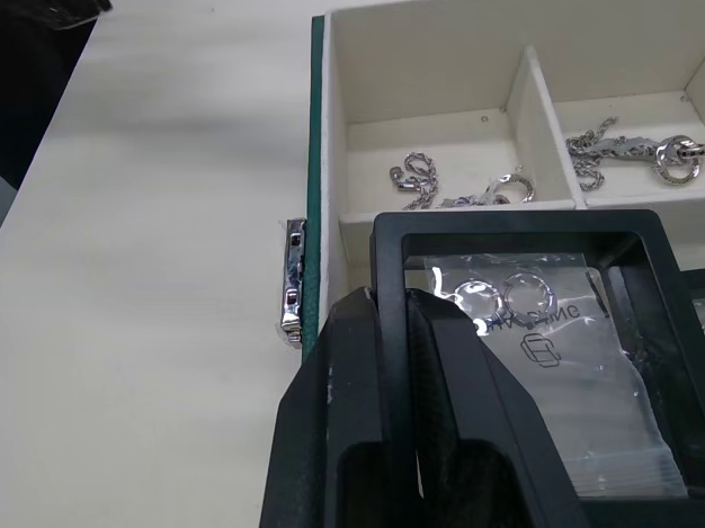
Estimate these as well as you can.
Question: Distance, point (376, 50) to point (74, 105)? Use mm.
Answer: 184

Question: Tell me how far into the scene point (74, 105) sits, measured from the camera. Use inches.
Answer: 9.9

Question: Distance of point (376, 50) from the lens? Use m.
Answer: 0.179

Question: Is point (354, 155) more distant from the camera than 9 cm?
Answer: yes

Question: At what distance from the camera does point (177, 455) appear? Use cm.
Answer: 15.8

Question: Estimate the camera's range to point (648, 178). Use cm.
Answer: 18.6

